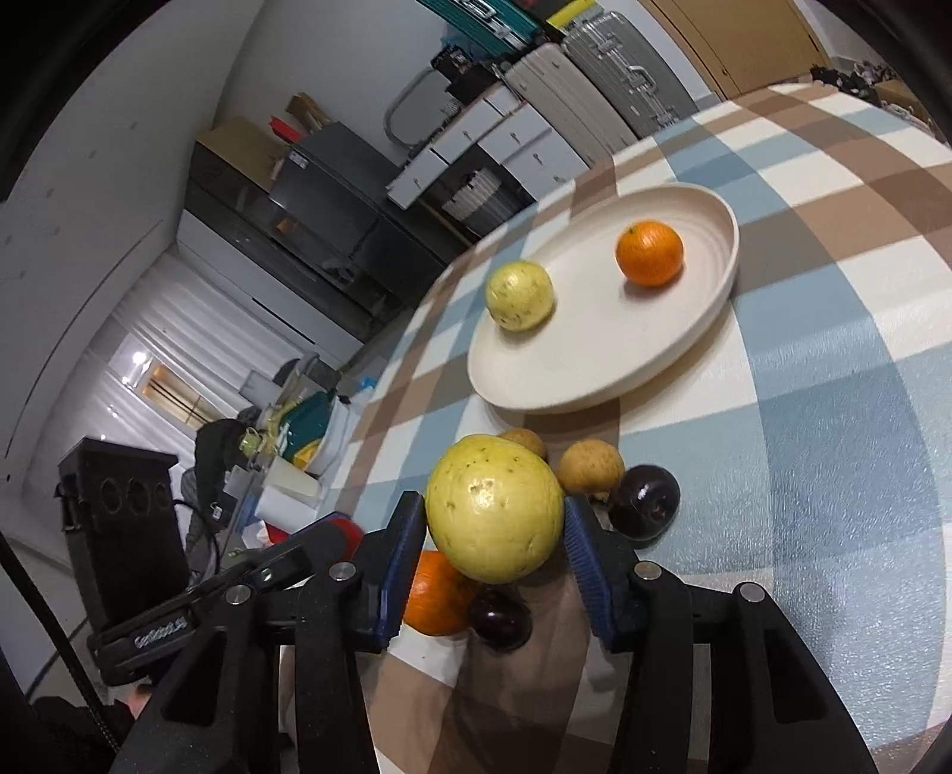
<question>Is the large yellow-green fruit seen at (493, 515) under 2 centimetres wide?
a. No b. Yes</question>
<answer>a</answer>
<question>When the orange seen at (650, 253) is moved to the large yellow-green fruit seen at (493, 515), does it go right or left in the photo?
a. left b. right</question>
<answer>a</answer>
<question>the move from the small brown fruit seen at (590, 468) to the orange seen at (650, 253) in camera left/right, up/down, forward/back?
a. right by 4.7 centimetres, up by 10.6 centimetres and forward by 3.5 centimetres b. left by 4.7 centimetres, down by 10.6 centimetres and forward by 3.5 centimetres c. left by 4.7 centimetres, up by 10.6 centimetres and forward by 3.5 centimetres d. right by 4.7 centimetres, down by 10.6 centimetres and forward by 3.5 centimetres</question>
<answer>a</answer>
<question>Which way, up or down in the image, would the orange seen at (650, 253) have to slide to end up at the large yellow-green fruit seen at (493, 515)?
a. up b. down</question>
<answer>b</answer>
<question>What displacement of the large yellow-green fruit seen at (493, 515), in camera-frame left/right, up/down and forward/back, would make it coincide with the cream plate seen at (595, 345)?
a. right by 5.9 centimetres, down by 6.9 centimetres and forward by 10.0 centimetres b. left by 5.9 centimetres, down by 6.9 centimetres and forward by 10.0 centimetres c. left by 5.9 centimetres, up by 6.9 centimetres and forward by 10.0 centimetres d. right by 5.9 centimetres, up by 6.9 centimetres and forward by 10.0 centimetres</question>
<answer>d</answer>
